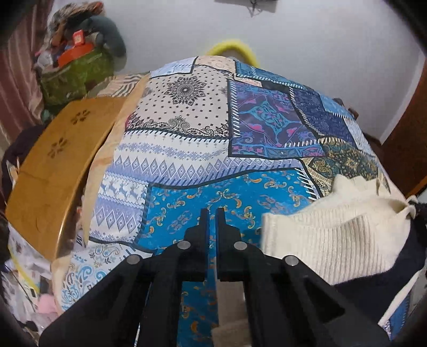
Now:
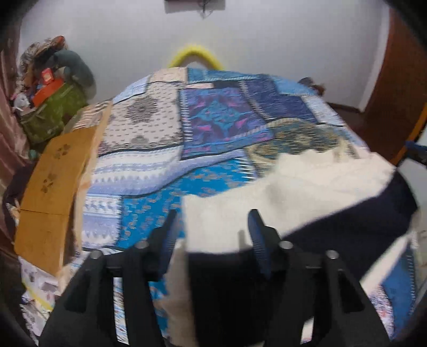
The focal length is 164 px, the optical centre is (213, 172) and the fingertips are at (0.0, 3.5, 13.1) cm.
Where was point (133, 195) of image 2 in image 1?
[164, 185]
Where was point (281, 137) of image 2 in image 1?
[332, 157]
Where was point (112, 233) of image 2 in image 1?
[131, 226]
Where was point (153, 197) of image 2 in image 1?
[190, 192]
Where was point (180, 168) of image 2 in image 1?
[229, 165]
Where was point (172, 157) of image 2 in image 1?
[216, 150]
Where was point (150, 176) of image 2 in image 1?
[188, 167]
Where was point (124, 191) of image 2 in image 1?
[153, 178]
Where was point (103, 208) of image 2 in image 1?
[124, 193]
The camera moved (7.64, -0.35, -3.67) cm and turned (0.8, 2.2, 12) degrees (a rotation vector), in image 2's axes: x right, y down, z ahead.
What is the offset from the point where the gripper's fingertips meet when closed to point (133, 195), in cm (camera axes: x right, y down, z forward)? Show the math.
Match in image 1: (164, 185)
Lens distortion: too large to triangulate
Depth ≈ 30.4 cm
Right of the camera ≈ -16.4 cm
Down from the camera ≈ 4.8 cm
From the fingertips = (right, down, depth) − fingertips = (-16.4, 4.8, 30.4) − (0.0, 3.5, 13.1) = (-16.4, 1.3, 17.3) cm
Would the fingertips close on that exact spot? no
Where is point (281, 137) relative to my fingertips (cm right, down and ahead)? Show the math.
Match in image 1: (332, 157)
Lens distortion: too large to triangulate
Depth ≈ 30.7 cm
Right of the camera ≈ 13.6 cm
Down from the camera ≈ -6.9 cm
From the fingertips = (right, down, depth) − fingertips = (13.6, -6.9, 30.7) − (0.0, 3.5, 13.1) = (13.6, -10.4, 17.6) cm
Would the fingertips close on that exact spot? no
